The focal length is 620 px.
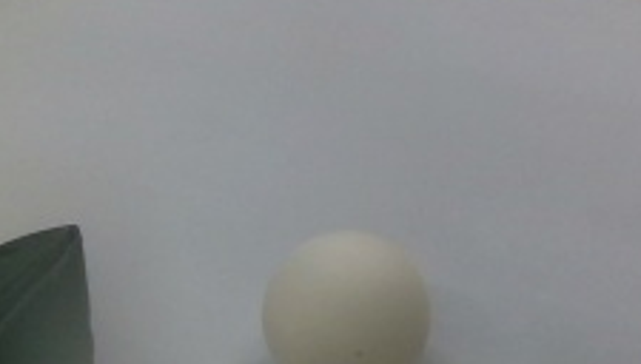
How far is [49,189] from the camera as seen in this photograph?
0.23 meters

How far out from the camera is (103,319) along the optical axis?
0.18 meters

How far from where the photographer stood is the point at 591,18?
326mm

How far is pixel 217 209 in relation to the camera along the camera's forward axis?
21.3 cm

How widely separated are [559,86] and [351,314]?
183 mm

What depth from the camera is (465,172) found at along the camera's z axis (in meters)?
0.23

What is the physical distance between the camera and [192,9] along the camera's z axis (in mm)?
353

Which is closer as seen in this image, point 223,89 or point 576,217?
point 576,217

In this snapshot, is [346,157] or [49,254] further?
[346,157]

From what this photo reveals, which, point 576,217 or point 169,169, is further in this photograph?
point 169,169

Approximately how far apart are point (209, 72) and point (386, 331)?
19.2 centimetres

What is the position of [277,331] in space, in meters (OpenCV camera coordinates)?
(-0.010, 0.035, 0.142)

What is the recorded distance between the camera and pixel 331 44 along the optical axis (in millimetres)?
313

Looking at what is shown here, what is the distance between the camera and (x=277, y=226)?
0.676 ft

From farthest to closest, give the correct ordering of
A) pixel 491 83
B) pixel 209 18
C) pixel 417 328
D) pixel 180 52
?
pixel 209 18
pixel 180 52
pixel 491 83
pixel 417 328

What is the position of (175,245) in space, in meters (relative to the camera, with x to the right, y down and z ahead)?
(-0.047, 0.021, 0.199)

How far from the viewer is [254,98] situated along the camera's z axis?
27.3 centimetres

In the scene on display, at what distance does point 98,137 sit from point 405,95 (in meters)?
0.13

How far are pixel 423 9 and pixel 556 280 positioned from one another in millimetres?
203

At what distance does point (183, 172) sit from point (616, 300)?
15.1 centimetres

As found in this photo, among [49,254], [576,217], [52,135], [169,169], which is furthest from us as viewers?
[52,135]

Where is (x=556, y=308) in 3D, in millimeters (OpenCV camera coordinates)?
(67, 36, 174)

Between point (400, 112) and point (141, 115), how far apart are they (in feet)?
0.36
